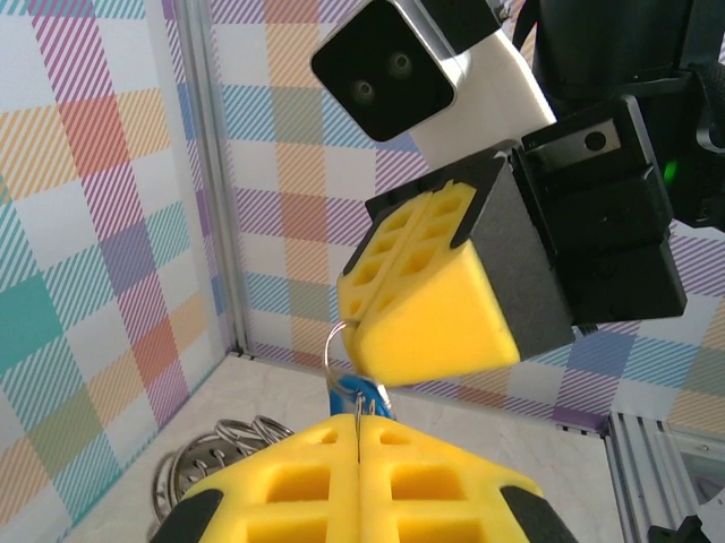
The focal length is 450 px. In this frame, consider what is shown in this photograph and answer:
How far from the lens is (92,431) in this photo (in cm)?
62.8

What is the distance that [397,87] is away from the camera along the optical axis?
151 mm

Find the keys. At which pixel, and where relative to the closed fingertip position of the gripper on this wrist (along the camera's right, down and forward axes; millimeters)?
(354, 396), offset (-1, -5, 17)

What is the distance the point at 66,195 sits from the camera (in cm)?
53.8

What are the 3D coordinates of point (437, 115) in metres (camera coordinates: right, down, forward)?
(0.031, -0.060, 0.169)

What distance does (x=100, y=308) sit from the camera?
61.3 cm

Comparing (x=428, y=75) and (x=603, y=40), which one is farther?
(x=603, y=40)

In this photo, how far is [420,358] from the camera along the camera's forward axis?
0.110 meters

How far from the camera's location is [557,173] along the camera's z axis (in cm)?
14.7

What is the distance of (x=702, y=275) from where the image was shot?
631 millimetres

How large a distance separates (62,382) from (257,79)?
0.521m

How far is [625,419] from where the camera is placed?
0.760 meters

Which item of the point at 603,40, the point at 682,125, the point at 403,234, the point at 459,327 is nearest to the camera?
the point at 459,327

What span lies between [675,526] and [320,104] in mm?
785

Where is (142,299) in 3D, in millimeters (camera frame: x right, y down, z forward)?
(-333, 41, 688)

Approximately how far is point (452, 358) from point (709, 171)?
0.568 feet

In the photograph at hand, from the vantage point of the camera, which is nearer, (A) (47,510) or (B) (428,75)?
(B) (428,75)

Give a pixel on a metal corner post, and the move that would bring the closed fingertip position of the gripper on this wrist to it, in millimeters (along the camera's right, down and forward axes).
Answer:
(216, 170), offset (-245, -216, 686)

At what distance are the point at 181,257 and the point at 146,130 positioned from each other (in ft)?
0.713
